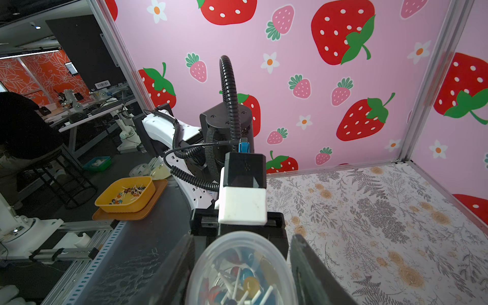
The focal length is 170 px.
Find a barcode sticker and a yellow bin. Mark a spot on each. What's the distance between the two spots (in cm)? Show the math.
Barcode sticker: at (104, 84), depth ≈ 71.2 cm
Yellow bin: at (129, 206), depth ≈ 72.0 cm
Gap in the image plane ≈ 48.7 cm
Depth gap = 72.0 - 71.2 = 0.8 cm
Straight-line distance = sqrt(gap in the image plane^2 + depth gap^2) = sqrt(48.7^2 + 0.8^2) = 48.7 cm
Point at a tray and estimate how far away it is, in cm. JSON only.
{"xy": [100, 215], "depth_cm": 77.7}
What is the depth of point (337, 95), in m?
0.635
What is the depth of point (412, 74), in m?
0.582
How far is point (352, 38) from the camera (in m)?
0.539
